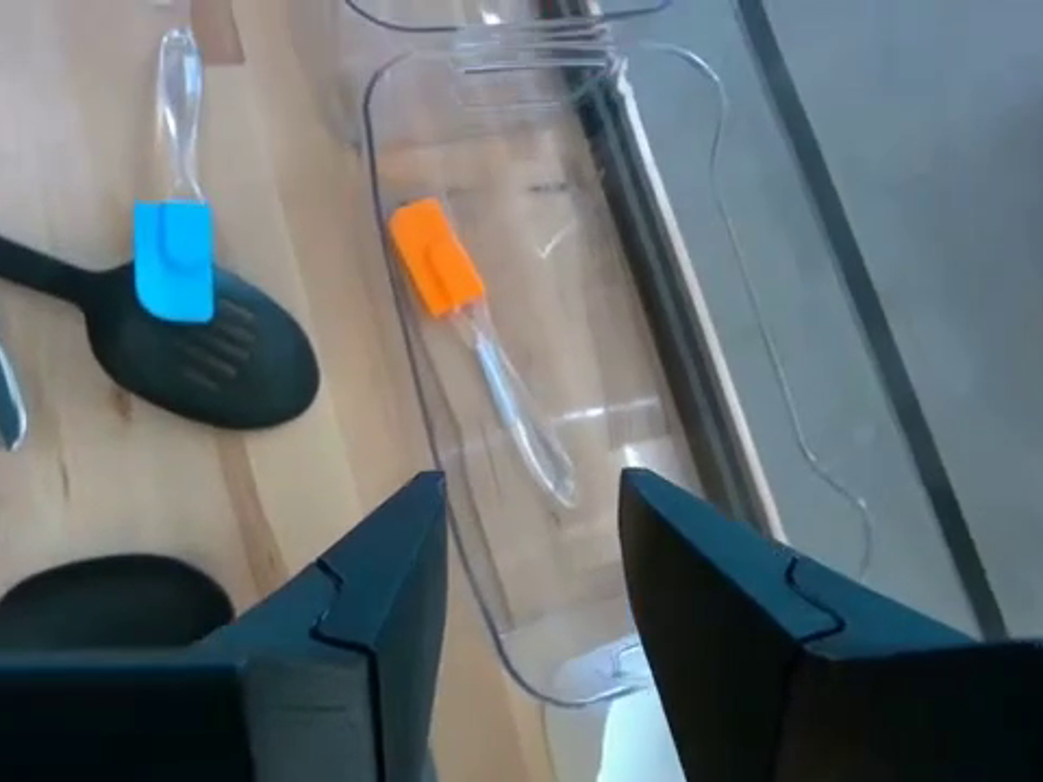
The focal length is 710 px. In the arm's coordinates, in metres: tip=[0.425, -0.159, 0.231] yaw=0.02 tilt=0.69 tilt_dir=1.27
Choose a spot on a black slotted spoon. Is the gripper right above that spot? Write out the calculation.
Black slotted spoon: at (211, 357)
Where the gripper would land: (376, 566)
Offset right in the picture ≈ -0.078 m
Offset up in the picture ≈ 0.087 m
Picture right, in the arm's axes = (cos(yaw), sin(yaw)) = (cos(0.02), sin(0.02)) = (1.000, 0.020)
Picture up, in the arm's axes = (-sin(yaw), cos(yaw)) = (-0.020, 1.000)
Move = offset right · picture right + offset up · picture up = -0.078 · (1.000, 0.020) + 0.087 · (-0.020, 1.000) = (-0.080, 0.085) m
New position = tip + move = (0.425, -0.159) + (-0.080, 0.085) = (0.345, -0.074) m
Distance to move = √((-0.080)² + 0.085²) = 0.117 m
Lined up (within 0.02 m)? 0.117 ≥ 0.02, so no
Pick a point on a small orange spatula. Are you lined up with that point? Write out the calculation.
Small orange spatula: at (435, 257)
Where the gripper would land: (376, 566)
Offset right in the picture ≈ 0.022 m
Offset up in the picture ≈ 0.154 m
Picture right, in the arm's axes = (cos(yaw), sin(yaw)) = (cos(0.02), sin(0.02)) = (1.000, 0.020)
Picture up, in the arm's axes = (-sin(yaw), cos(yaw)) = (-0.020, 1.000)
Move = offset right · picture right + offset up · picture up = 0.022 · (1.000, 0.020) + 0.154 · (-0.020, 1.000) = (0.019, 0.154) m
New position = tip + move = (0.425, -0.159) + (0.019, 0.154) = (0.444, -0.005) m
Distance to move = √(0.019² + 0.154²) = 0.155 m
Lined up (within 0.02 m)? 0.155 ≥ 0.02, so no
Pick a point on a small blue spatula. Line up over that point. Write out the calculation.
Small blue spatula: at (177, 257)
Where the gripper would land: (376, 566)
Offset right in the picture ≈ -0.096 m
Offset up in the picture ≈ 0.126 m
Picture right, in the arm's axes = (cos(yaw), sin(yaw)) = (cos(0.02), sin(0.02)) = (1.000, 0.020)
Picture up, in the arm's axes = (-sin(yaw), cos(yaw)) = (-0.020, 1.000)
Move = offset right · picture right + offset up · picture up = -0.096 · (1.000, 0.020) + 0.126 · (-0.020, 1.000) = (-0.099, 0.124) m
New position = tip + move = (0.425, -0.159) + (-0.099, 0.124) = (0.326, -0.035) m
Distance to move = √((-0.099)² + 0.124²) = 0.159 m
Already lined up (within 0.02 m)? 0.159 ≥ 0.02, so no
